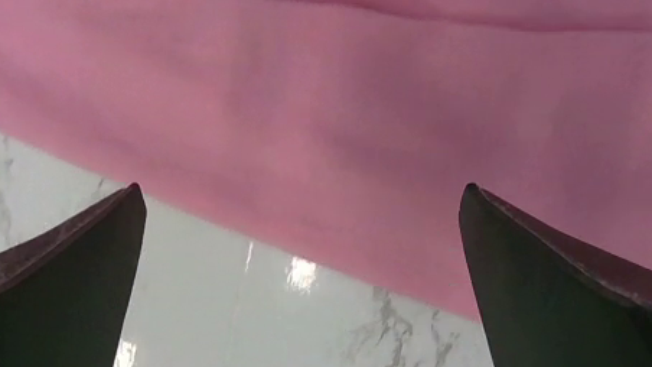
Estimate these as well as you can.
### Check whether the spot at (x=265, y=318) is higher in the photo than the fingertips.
no

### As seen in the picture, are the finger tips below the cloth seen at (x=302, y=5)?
yes

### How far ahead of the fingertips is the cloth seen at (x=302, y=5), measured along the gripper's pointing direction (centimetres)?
approx. 10 centimetres

